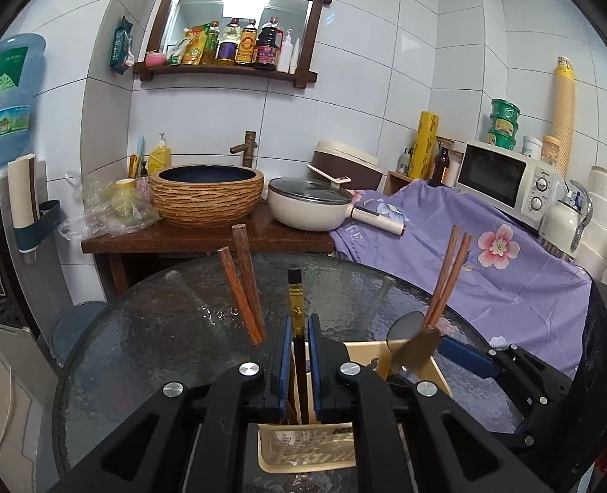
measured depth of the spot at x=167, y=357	11.6 in
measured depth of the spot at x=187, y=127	34.2 in
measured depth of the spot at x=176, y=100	31.4 in
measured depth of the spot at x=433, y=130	39.2 in
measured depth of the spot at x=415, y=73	40.0 in
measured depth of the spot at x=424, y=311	19.5 in
